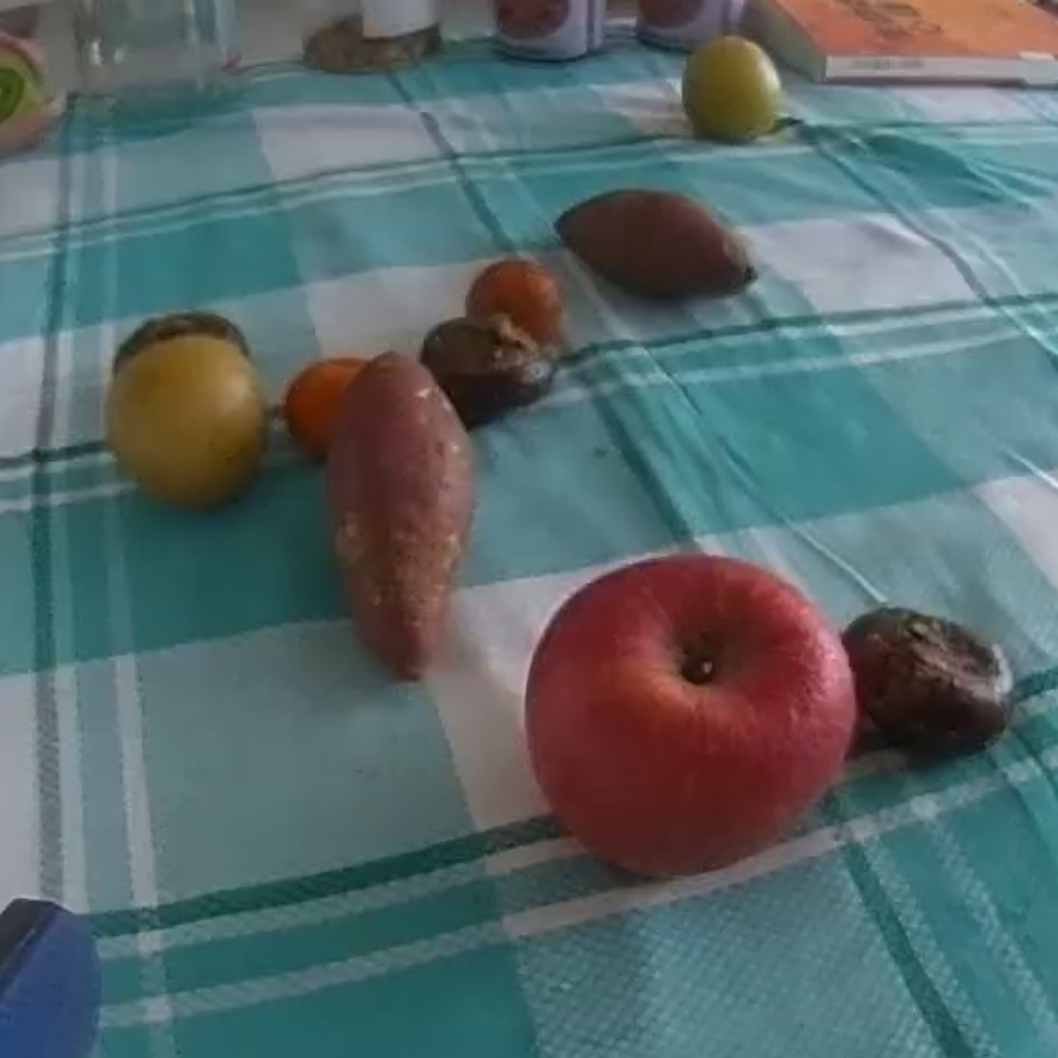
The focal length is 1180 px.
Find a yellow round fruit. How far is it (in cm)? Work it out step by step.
Pixel: (185, 407)
Edges: (187, 335), (187, 508)
Size in pixels = 508 - 335 = 173 px
Actual size ≈ 4.9 cm
Depth = focal length * actual size / size in pixels = 1180 * 4.9 / 173 = 33.4 cm
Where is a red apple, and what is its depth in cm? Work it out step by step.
Pixel: (690, 698)
Edges: (531, 763), (845, 659)
Size in pixels = sqrt((845 - 531)^2 + (763 - 659)^2) = 331 px
Actual size ≈ 6.7 cm
Depth = focal length * actual size / size in pixels = 1180 * 6.7 / 331 = 23.9 cm
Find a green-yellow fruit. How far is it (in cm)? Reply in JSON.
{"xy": [734, 88], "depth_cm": 51.8}
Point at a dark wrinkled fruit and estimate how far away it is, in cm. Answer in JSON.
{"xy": [933, 688], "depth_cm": 26.2}
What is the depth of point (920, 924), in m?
0.244
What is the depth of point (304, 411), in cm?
34.1
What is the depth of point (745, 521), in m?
0.337
